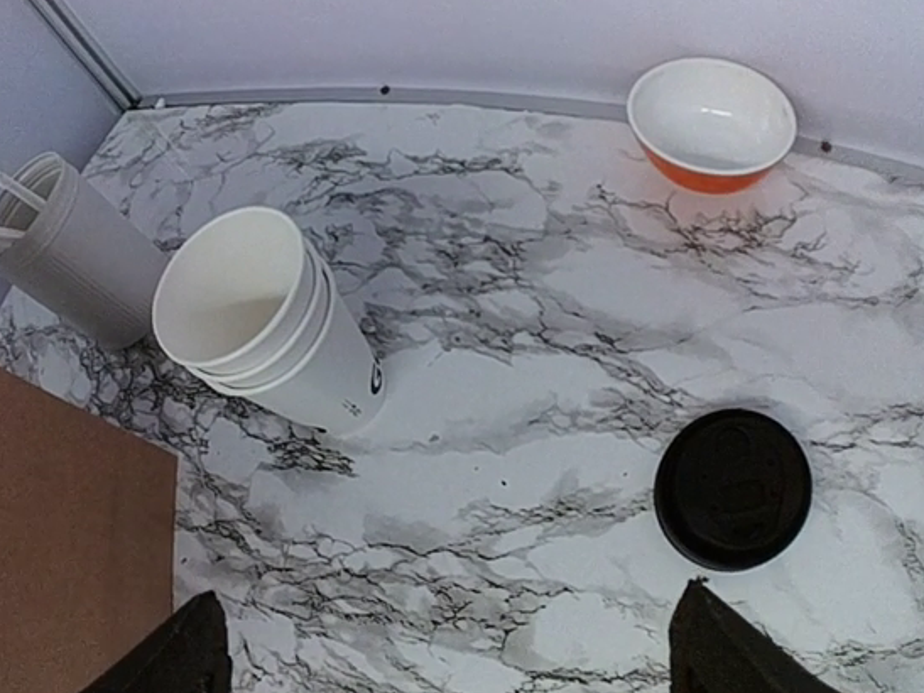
Prompt: Which way is the black lid from the fingertips, left or right, and how far?
1) right 15.1 centimetres
2) left 15.1 centimetres
Response: 1

Prompt: How far is it, along the gripper's heading, from the fingertips to the black lid?
1) 10.4 centimetres
2) 22.2 centimetres
3) 15.2 centimetres
Response: 3

